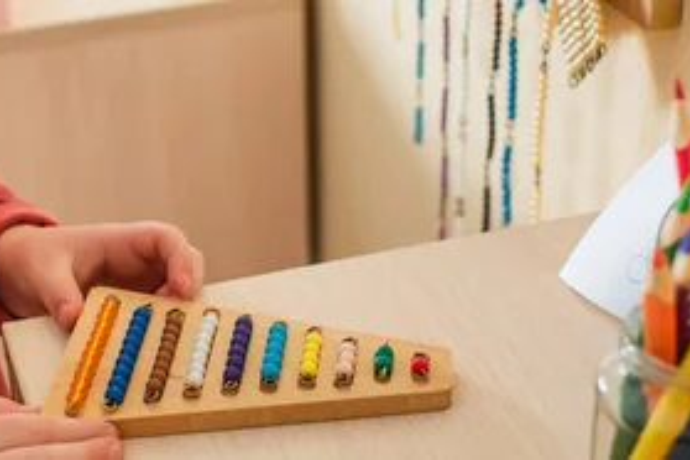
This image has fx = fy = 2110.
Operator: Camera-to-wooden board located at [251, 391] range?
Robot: About 97.1 centimetres.
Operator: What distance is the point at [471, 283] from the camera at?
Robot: About 108.0 centimetres.
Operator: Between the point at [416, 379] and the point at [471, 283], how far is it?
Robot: About 12.4 centimetres.
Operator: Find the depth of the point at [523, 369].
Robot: About 99.4 centimetres.
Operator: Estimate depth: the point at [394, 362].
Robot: About 98.5 centimetres.
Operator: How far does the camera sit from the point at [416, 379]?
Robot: About 96.9 centimetres.
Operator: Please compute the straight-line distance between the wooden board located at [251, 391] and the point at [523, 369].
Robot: About 13.1 centimetres.
